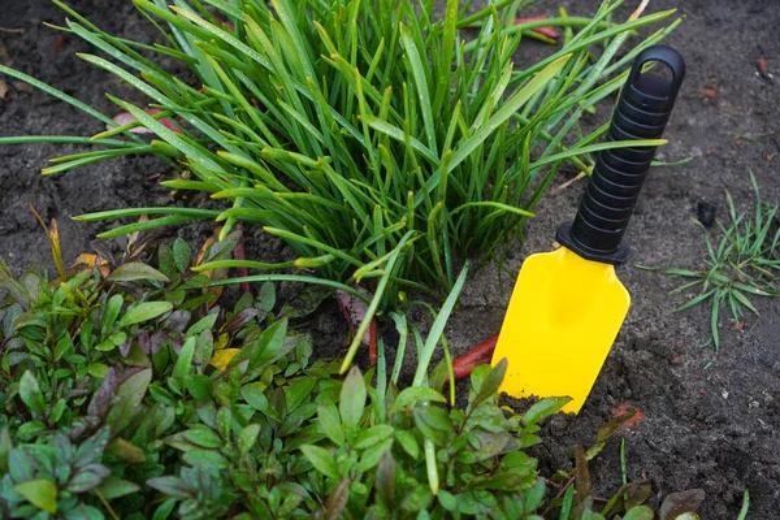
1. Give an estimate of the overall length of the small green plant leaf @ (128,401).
3.8 cm
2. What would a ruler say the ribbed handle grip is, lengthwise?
11.5 cm
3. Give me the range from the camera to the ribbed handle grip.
60.8 cm
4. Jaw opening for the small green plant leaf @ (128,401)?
1.2 cm
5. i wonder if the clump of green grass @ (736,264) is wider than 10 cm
No
